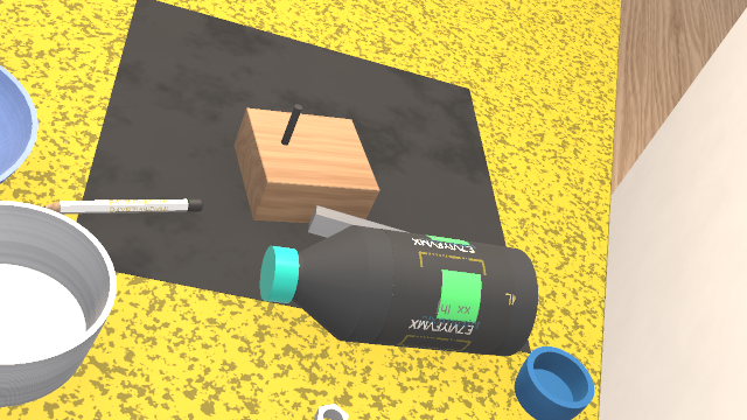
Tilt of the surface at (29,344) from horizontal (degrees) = 0
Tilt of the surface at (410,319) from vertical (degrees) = 19
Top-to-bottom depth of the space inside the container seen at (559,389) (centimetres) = 1.6
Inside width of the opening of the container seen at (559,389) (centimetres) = 3.6
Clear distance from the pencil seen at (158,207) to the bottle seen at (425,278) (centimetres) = 6.9
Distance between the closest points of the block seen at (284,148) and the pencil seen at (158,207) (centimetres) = 3.3
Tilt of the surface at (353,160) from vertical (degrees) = 90
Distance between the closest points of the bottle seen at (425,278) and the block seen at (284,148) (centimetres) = 4.6
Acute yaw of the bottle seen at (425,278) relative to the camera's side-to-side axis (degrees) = 10
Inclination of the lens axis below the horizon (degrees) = 38
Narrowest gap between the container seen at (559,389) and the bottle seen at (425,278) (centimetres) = 0.9
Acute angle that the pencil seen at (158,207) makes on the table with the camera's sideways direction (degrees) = 23
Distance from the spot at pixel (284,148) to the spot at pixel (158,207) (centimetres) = 8.8
